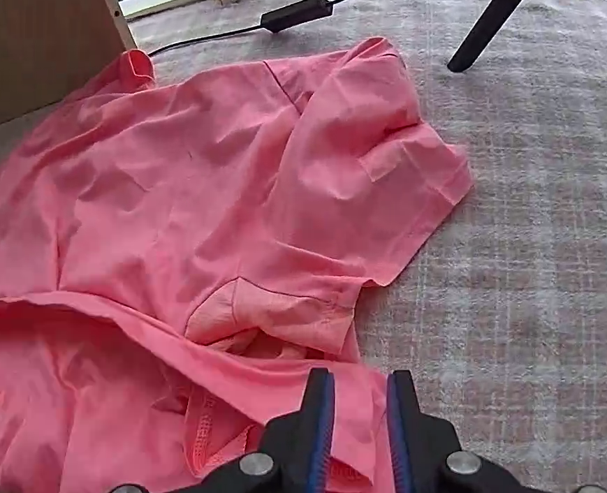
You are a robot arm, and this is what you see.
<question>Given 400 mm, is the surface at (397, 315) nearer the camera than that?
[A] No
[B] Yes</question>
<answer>B</answer>
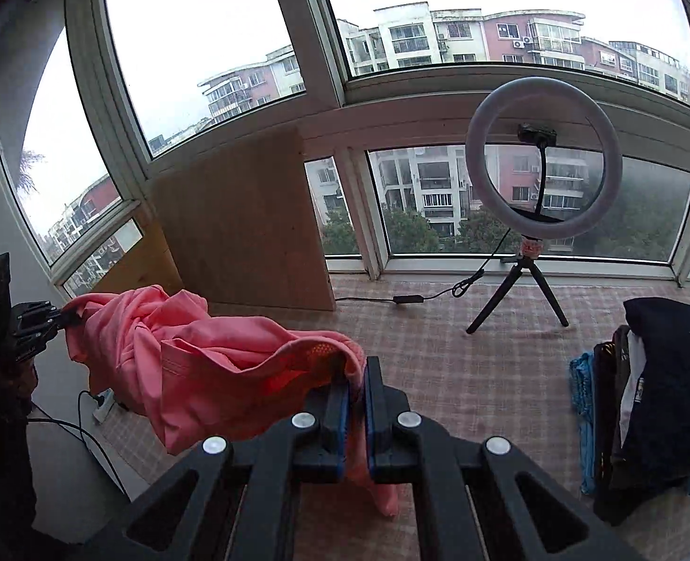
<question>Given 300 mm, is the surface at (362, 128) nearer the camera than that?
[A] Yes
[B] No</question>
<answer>B</answer>
